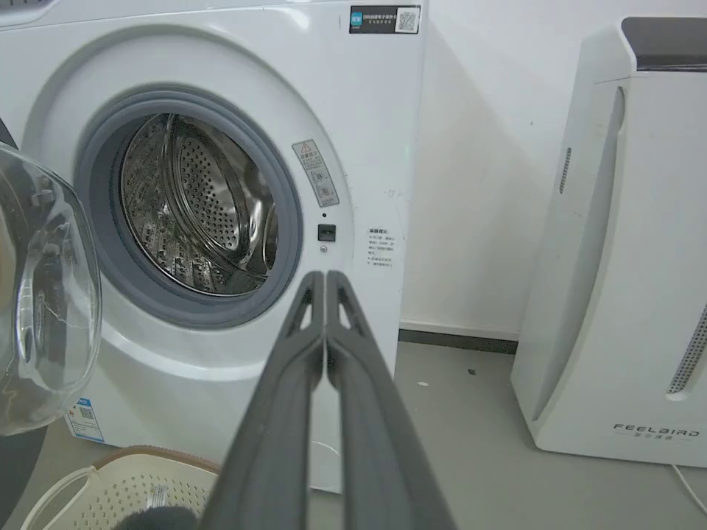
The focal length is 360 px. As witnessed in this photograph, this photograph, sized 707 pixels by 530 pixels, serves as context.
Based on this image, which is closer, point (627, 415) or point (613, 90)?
point (613, 90)

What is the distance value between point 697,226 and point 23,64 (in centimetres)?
91.6

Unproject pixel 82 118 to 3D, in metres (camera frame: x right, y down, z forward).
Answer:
(-0.353, -0.193, 0.437)

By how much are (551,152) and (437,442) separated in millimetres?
673

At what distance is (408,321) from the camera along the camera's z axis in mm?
1040

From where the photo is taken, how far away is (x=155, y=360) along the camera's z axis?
0.56 meters

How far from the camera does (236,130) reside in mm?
411

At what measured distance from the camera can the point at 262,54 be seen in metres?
0.37

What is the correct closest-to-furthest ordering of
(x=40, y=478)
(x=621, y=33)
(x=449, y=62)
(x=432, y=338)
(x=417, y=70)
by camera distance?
(x=417, y=70)
(x=621, y=33)
(x=40, y=478)
(x=449, y=62)
(x=432, y=338)

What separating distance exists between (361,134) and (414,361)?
75.2 cm

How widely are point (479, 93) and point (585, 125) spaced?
283 mm

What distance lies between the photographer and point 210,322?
1.713ft

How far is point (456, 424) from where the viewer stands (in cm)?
80.8

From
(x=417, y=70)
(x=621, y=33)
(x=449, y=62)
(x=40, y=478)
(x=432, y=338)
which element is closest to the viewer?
(x=417, y=70)

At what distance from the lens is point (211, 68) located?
39.2 centimetres

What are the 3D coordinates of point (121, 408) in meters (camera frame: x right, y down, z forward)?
(-0.408, 0.255, 0.601)

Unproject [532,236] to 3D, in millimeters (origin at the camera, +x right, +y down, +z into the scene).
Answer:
(429, -69, 911)

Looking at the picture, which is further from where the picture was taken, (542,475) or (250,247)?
(250,247)

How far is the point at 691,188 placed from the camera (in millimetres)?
510

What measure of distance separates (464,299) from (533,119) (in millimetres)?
455

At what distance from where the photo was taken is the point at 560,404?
2.247 feet

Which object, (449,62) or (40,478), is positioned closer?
(40,478)

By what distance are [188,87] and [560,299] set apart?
26.42 inches
